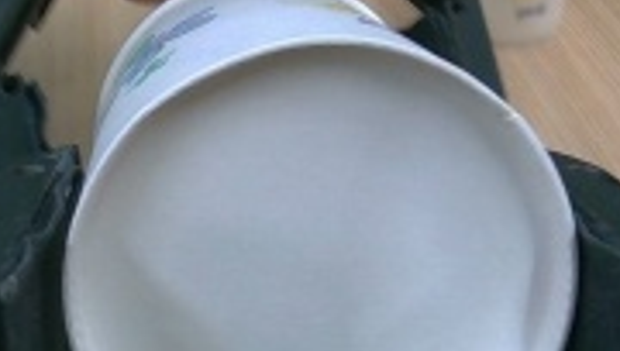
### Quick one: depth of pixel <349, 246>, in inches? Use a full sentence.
Measured from the camera, pixel <349, 246> is 3.1 inches away.

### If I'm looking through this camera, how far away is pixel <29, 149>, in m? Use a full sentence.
The camera is separated from pixel <29, 149> by 0.133 meters.

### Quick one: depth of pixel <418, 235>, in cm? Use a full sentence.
The z-distance from the camera to pixel <418, 235> is 7.9 centimeters.

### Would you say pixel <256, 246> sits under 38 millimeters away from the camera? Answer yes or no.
no

